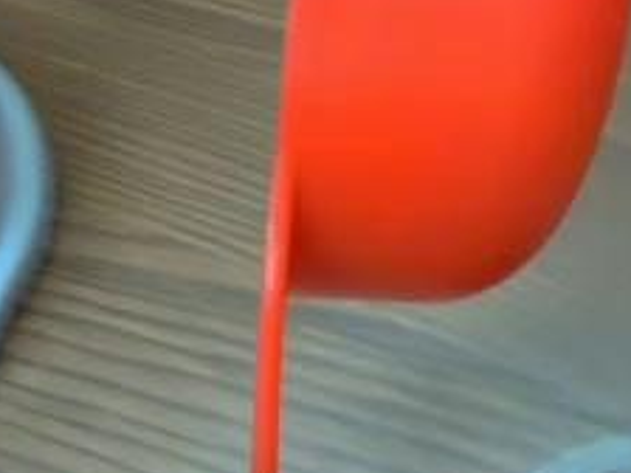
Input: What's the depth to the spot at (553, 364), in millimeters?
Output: About 302 mm.
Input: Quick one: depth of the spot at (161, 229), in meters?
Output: About 0.339 m.
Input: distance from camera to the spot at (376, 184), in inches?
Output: About 3.0 in.
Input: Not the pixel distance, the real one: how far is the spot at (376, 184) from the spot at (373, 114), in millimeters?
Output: About 6 mm.
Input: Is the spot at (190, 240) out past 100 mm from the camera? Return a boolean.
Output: True
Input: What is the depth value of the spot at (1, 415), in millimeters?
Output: About 317 mm.
